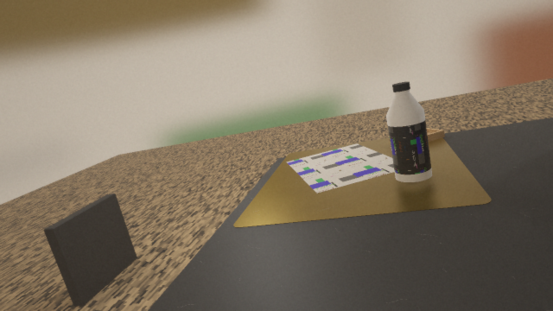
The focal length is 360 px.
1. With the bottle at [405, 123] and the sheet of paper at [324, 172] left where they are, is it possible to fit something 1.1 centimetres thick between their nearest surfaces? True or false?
True.
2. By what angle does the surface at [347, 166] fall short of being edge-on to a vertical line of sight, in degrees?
Approx. 90°.
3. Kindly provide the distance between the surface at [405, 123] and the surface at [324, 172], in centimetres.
Approx. 25.0 centimetres.
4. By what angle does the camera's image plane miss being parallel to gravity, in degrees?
Approx. 13°.
